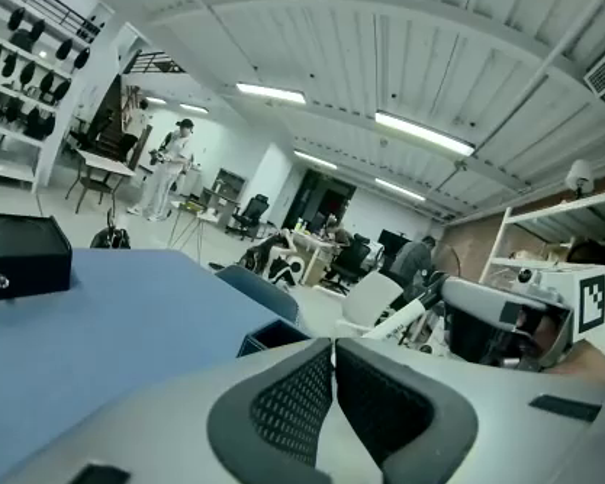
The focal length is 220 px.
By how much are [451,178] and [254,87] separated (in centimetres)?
370.9

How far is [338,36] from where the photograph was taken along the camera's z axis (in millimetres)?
1689

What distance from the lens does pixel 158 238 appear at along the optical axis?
109.41 inches

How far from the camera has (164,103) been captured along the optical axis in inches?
186.20

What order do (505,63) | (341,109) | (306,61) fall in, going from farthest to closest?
(341,109) → (306,61) → (505,63)

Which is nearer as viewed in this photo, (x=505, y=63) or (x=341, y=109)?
(x=505, y=63)

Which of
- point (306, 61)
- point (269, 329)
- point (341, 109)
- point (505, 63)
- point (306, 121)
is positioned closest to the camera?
point (269, 329)

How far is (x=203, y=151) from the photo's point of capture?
191.66 inches

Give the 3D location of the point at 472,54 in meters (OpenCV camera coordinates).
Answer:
(1.353, -1.561, 1.114)

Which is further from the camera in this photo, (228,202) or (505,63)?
(228,202)

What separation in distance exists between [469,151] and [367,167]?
282.2cm

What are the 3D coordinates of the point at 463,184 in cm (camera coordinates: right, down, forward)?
(299.0, -106.9, 335.3)

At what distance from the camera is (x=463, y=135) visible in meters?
2.173

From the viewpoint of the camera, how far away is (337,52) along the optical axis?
1.941 meters

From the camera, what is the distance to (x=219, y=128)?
4.792 meters

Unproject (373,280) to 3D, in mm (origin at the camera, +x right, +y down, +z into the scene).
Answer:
(552, 307, 1638)

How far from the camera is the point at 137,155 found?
15.099 feet

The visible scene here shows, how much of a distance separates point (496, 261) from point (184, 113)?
21.829 feet

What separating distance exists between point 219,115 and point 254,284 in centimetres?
549.7

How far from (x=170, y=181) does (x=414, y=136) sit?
3.837 metres

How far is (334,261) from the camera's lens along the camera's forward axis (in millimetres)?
4034

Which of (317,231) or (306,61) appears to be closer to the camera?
(306,61)

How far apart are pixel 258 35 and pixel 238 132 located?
9.285 ft
